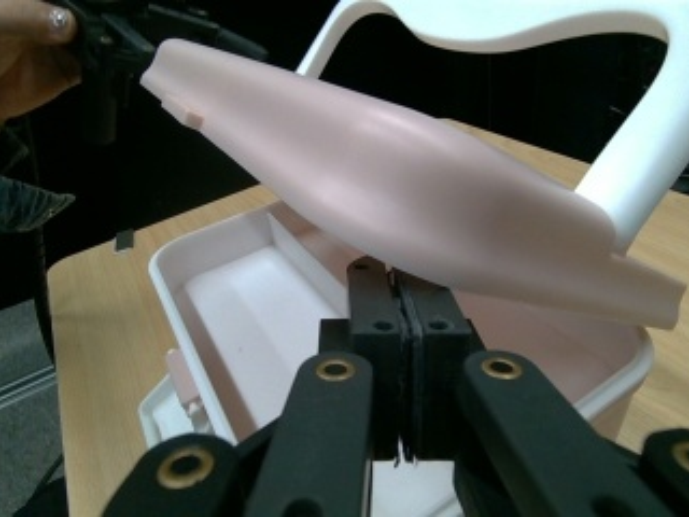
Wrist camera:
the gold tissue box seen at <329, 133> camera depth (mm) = no gold tissue box in view
depth of pixel <412, 281> (mm) = 95
pixel <13, 91> depth (from camera) (mm) = 304
